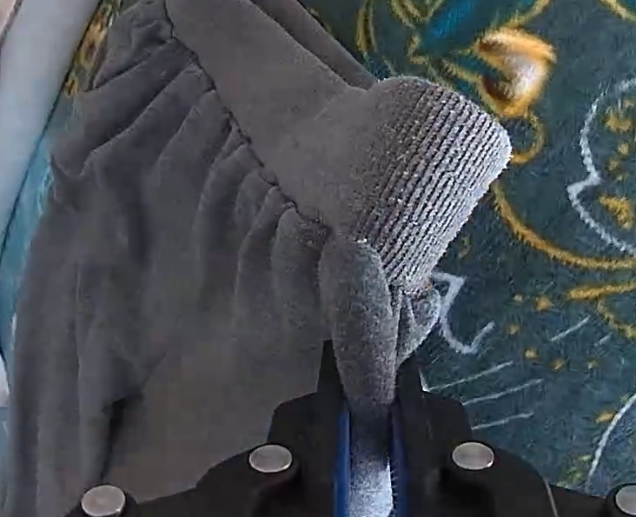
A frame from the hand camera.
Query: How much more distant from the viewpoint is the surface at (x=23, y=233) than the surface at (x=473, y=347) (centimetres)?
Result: 26.9 centimetres
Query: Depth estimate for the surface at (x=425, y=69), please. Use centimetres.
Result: 19.7 centimetres
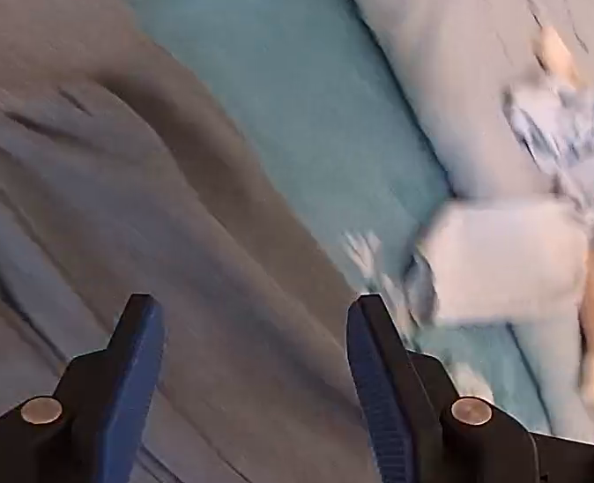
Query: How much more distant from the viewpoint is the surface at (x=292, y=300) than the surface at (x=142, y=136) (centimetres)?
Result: 4.5 centimetres
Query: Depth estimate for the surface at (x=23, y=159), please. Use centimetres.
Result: 17.4 centimetres
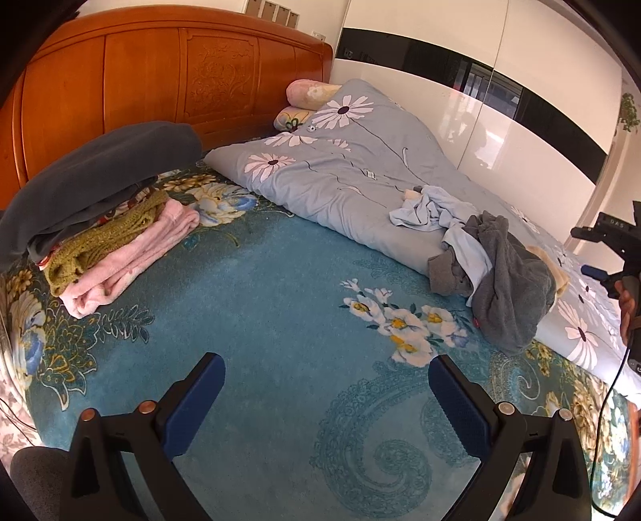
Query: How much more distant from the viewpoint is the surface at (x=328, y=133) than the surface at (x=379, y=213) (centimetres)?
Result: 25.8 centimetres
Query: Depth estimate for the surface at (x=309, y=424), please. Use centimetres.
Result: 24.1 centimetres
